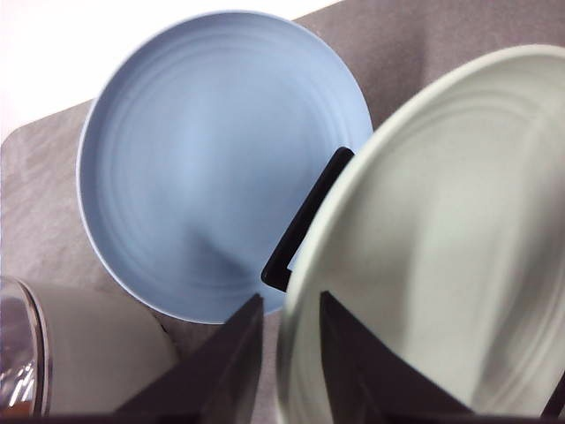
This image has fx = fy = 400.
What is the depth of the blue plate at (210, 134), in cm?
24.1
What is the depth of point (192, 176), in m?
0.261
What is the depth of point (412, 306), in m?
0.160
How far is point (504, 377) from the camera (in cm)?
18.2
